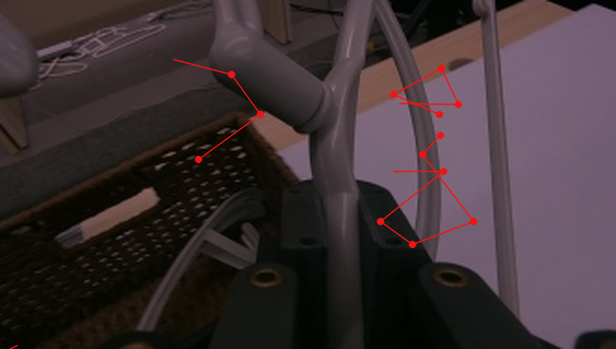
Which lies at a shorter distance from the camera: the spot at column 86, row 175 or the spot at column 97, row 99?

spot at column 86, row 175

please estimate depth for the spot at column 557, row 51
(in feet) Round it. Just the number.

2

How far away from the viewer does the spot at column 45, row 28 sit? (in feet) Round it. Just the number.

4

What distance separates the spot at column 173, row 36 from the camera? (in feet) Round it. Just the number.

6

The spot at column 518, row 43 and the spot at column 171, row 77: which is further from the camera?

spot at column 171, row 77

